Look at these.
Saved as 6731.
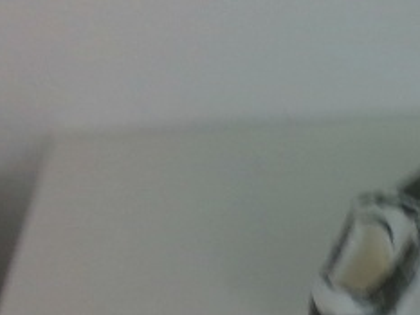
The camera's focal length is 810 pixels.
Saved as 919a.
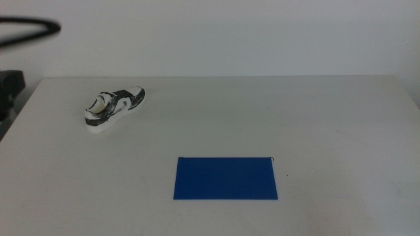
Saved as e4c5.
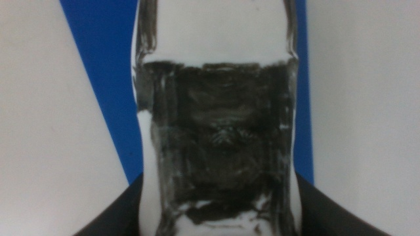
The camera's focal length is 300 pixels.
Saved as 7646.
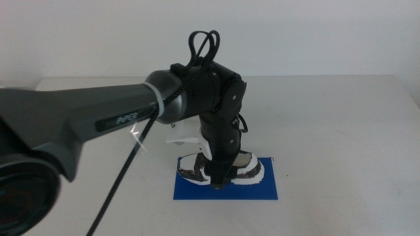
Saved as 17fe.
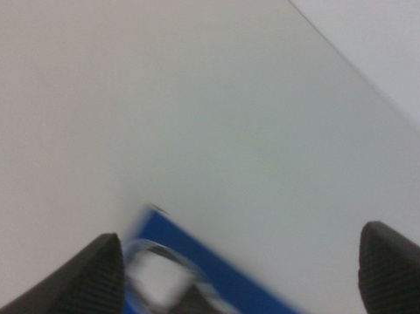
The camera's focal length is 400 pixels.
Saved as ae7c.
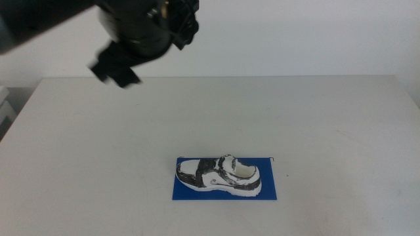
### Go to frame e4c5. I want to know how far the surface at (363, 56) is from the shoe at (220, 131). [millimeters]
107 millimetres

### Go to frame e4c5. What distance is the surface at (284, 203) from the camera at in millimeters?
106 millimetres

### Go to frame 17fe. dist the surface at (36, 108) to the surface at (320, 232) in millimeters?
303 millimetres

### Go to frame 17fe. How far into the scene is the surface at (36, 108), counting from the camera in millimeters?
363 millimetres

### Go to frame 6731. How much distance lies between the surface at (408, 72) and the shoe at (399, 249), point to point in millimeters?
189 millimetres

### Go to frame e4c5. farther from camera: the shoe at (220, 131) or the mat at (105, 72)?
the mat

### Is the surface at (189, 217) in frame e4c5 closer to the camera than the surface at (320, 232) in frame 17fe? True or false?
true

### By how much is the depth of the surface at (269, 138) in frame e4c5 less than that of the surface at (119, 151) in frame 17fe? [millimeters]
299 millimetres

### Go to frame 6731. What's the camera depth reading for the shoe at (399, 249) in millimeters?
418 millimetres

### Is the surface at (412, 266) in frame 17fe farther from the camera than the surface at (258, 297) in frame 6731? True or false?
false

